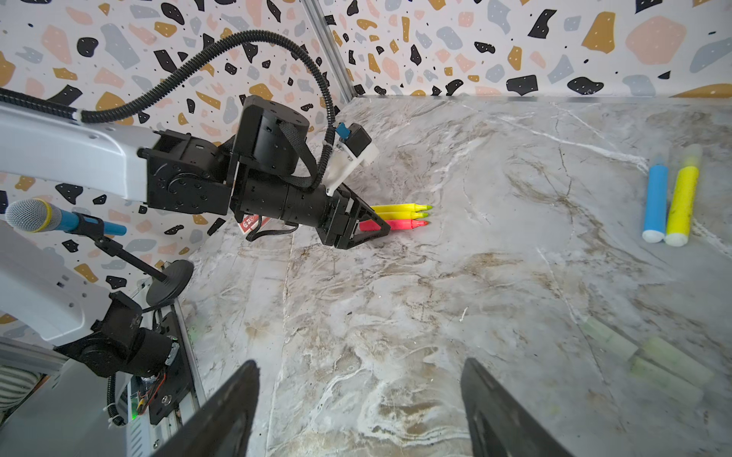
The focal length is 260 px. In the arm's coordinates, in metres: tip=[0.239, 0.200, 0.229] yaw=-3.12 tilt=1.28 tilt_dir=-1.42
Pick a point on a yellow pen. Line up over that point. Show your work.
Yellow pen: pixel (397, 214)
Going straight down, the gripper lands at: (451, 448)
Error right in the image ≈ -0.012 m
Error up in the image ≈ 0.278 m
Image right, in the arm's axes = (cos(yaw), sin(yaw)) = (cos(-3.12), sin(-3.12)) = (-1.000, -0.022)
Image up, in the arm's axes = (-sin(yaw), cos(yaw)) = (0.022, -1.000)
Move = error right × image right + error up × image up = -0.012 × (-1.000, -0.022) + 0.278 × (0.022, -1.000) = (0.018, -0.278) m
New position = tip + move = (0.239, 0.200) + (0.018, -0.278) = (0.257, -0.078) m
Length of the move = √(0.018² + (-0.278)²) = 0.279 m
Lined up already (within 0.02 m)? 0.279 ≥ 0.02, so no
